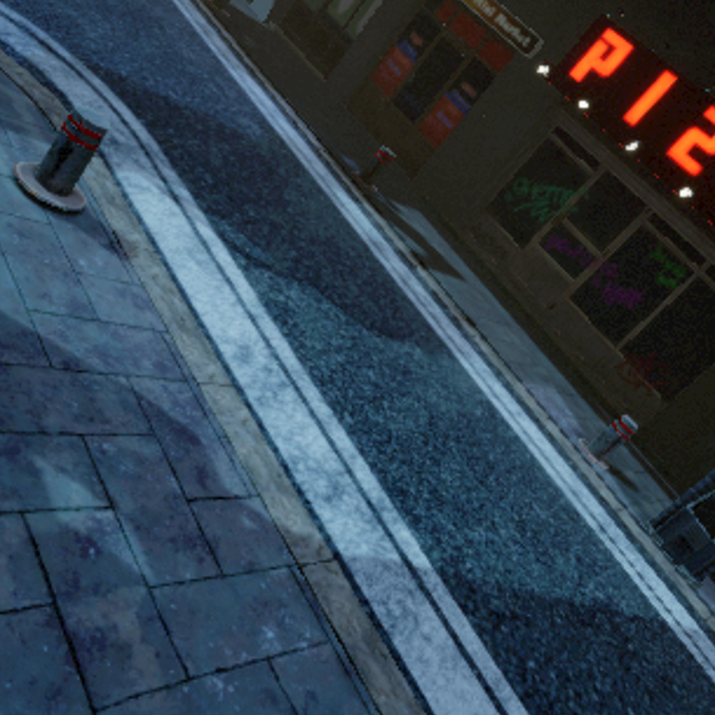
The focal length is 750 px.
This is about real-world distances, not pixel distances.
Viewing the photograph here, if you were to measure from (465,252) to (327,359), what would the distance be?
255 inches

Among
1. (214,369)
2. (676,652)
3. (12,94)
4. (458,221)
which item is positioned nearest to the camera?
(214,369)

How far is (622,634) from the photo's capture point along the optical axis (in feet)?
18.3

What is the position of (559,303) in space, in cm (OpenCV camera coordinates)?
(299, -79, 1108)

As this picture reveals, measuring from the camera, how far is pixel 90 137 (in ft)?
15.1

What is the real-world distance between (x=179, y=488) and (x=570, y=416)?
6.18 m

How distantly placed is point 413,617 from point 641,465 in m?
6.09

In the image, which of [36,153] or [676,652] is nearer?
[36,153]

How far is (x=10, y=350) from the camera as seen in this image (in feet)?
11.7

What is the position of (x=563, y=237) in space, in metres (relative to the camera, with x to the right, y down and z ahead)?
(3.08, -1.78, 11.17)

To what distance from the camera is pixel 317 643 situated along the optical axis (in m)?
3.45

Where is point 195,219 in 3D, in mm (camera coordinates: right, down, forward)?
(-1300, -1109, 6076)

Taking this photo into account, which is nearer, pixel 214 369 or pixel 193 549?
pixel 193 549

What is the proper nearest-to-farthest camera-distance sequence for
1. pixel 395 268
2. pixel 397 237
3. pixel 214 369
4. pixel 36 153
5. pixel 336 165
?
pixel 214 369, pixel 36 153, pixel 395 268, pixel 397 237, pixel 336 165

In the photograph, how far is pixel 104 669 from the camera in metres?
2.68

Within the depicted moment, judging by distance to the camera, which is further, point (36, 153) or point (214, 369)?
point (36, 153)

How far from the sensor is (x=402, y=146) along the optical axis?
42.4 ft

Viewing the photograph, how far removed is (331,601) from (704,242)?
811 centimetres

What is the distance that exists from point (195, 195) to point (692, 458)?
6.87m

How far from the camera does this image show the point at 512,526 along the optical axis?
224 inches

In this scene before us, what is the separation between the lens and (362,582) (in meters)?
4.05

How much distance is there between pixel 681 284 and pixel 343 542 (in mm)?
7636

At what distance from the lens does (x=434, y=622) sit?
164 inches
